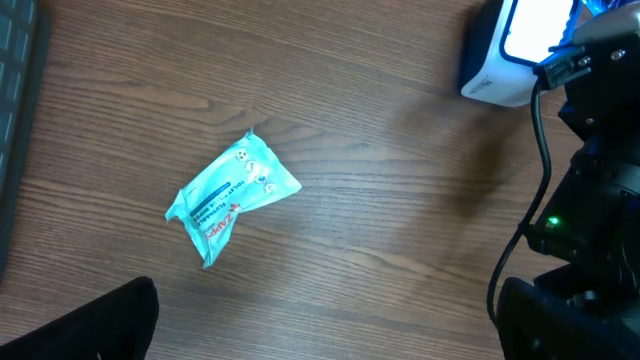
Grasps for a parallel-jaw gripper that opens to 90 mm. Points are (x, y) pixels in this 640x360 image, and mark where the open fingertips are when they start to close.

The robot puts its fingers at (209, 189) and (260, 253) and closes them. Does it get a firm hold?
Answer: No

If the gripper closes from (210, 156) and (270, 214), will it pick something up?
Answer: Yes

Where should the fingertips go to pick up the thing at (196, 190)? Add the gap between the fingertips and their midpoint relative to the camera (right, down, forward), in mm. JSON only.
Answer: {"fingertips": [[201, 162], [252, 221]], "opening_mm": 82, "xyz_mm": [-100, 12, 343]}

